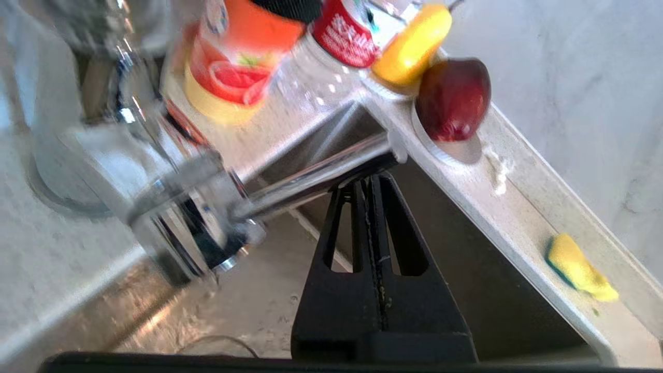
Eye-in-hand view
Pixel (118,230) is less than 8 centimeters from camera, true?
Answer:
no
